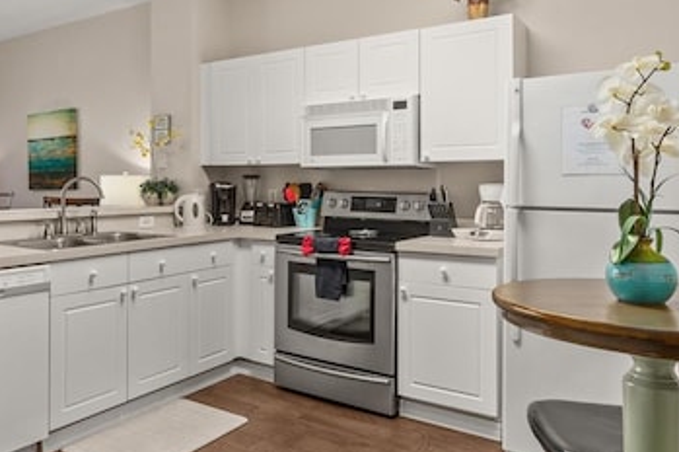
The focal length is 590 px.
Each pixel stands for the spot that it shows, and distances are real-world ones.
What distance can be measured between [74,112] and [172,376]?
11.9 ft

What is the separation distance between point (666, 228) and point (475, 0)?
1.66m

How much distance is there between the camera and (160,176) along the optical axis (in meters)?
4.52

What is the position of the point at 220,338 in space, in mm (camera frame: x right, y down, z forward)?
(-760, 703, 3722)

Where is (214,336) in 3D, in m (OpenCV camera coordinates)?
(-0.79, 0.68, 3.67)

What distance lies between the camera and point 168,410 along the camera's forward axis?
322 cm

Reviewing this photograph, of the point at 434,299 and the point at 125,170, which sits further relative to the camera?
the point at 125,170

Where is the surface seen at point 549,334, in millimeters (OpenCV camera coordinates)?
(434, 224, 1337)

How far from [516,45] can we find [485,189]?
801 millimetres

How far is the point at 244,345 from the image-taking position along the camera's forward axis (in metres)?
3.83

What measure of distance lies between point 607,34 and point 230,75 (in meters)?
2.38

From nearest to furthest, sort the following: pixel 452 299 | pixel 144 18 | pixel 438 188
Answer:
pixel 452 299, pixel 438 188, pixel 144 18

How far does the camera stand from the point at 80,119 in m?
5.72

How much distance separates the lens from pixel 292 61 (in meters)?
3.95

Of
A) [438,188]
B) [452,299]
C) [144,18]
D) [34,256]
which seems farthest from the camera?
[144,18]

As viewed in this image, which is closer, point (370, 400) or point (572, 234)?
point (572, 234)

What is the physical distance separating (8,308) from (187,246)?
1184mm

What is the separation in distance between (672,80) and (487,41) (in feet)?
3.45

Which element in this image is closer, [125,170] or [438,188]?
[438,188]

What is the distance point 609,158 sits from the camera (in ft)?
8.33

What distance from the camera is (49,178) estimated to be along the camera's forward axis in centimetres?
595

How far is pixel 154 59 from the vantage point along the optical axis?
4493 millimetres

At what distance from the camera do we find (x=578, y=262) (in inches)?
104
